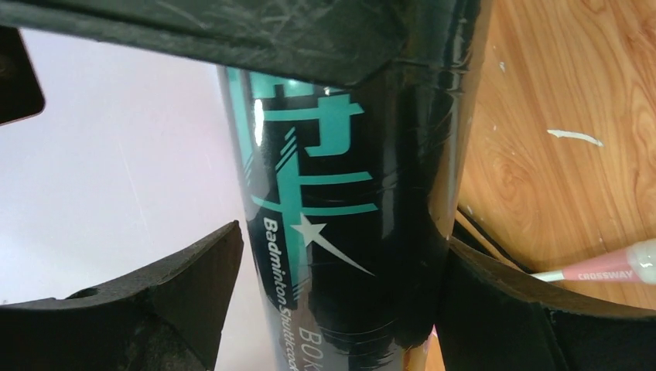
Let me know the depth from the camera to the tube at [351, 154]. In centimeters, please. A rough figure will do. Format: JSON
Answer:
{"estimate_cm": 7}
